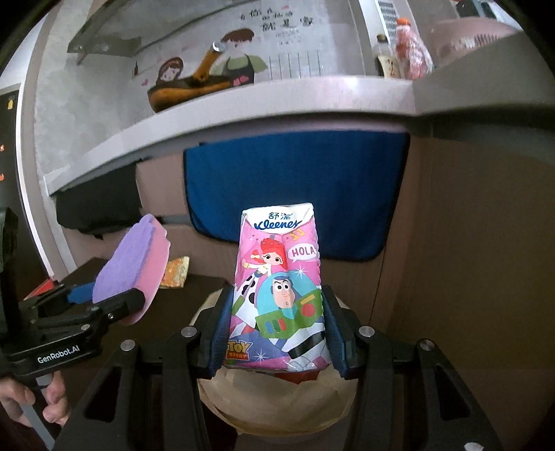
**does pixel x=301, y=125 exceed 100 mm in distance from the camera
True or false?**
true

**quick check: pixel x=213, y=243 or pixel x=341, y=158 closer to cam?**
pixel x=341, y=158

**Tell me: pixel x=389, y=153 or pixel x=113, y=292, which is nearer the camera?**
pixel x=113, y=292

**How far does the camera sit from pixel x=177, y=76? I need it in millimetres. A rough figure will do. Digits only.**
780

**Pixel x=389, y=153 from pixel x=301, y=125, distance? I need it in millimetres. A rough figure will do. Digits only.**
141

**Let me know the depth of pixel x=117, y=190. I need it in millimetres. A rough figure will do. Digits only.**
419

